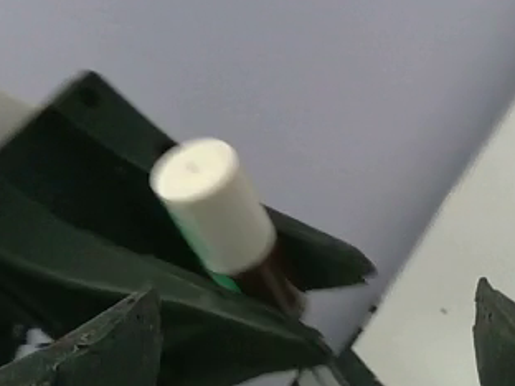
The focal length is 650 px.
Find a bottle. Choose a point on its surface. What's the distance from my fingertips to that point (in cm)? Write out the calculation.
Where the fingertips would meet: pixel (316, 308), depth ≈ 14.9 cm
Bottle: pixel (200, 182), depth ≈ 16.6 cm
Ahead = object depth - fingertip depth = 16.6 - 14.9 = 1.7 cm
Right of the fingertips ≈ -3.0 cm
Down from the fingertips ≈ -3.0 cm
Straight-line distance = sqrt(ahead^2 + right^2 + down^2) = sqrt(1.7^2 + (-3.0)^2 + (-3.0)^2) = 4.6 cm
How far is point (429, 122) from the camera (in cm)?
74.6
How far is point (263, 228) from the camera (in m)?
0.182
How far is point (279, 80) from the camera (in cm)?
67.3
